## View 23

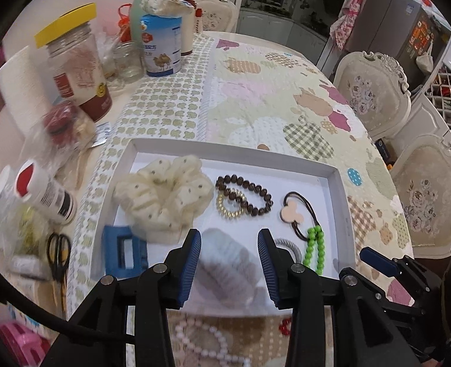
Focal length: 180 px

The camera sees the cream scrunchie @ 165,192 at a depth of 207 millimeters.
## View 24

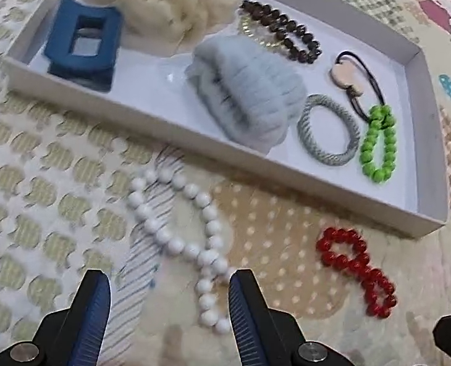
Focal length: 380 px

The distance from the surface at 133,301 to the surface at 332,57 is 274 millimeters.
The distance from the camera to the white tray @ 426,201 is 290 millimeters.
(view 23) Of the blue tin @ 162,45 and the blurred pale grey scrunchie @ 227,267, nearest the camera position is the blurred pale grey scrunchie.
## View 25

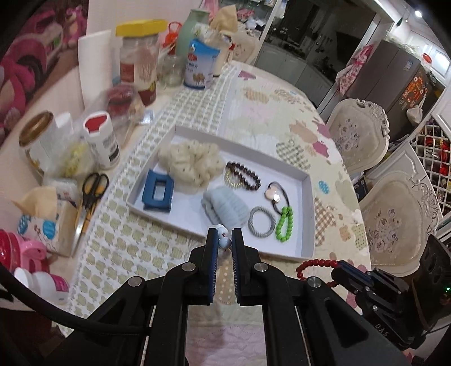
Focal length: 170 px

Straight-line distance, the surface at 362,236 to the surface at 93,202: 668 millimeters.
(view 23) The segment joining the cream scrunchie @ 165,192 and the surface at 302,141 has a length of 269 millimeters.
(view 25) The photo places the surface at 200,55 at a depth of 407 millimeters.
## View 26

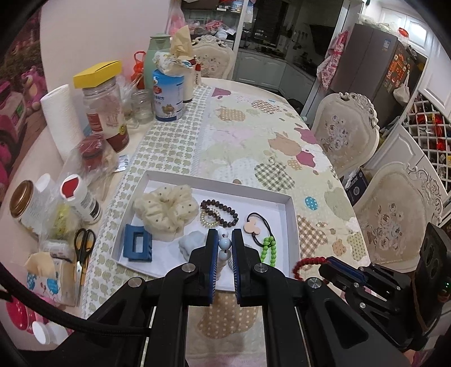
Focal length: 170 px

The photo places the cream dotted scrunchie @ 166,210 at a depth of 307 millimeters.
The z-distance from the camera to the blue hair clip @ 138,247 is 284 millimeters.
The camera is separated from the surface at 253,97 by 755 millimeters.
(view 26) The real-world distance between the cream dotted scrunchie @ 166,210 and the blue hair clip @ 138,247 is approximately 91 millimeters.
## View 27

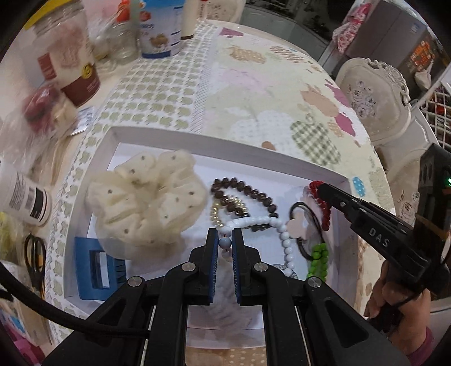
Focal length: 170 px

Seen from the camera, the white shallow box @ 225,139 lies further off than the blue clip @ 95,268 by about 64 millimeters.
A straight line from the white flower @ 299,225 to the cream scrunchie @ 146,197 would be 172 millimeters long.
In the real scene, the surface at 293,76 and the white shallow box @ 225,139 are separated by 354 millimeters, point to point.
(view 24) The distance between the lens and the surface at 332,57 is 335 millimeters.
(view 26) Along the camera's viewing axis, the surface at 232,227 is 342 millimeters out.
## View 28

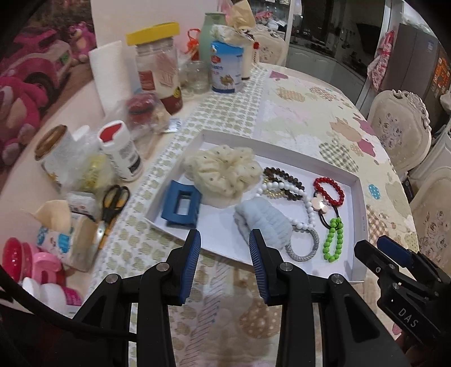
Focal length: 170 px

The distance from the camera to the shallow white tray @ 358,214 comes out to 246 millimeters.
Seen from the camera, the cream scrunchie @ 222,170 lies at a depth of 267 millimeters.
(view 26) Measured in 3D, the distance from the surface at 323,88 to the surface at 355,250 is 2012 millimeters.
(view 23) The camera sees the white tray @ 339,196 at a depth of 252 millimeters.
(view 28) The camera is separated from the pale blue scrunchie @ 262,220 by 211 millimeters.
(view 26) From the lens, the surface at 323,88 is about 1575 millimeters away.
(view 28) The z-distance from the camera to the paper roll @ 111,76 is 258 millimeters.
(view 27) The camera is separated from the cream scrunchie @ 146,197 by 148 millimeters.
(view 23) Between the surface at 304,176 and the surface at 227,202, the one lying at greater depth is the surface at 304,176.
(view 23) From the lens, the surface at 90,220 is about 207 millimeters away.
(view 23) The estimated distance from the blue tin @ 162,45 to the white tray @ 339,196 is 481 millimeters.
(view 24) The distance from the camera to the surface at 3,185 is 200 millimeters.
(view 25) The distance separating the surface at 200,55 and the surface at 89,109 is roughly 360 millimeters.
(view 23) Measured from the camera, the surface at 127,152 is 236 millimeters away.
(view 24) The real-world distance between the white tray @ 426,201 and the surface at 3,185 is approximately 316 millimeters.
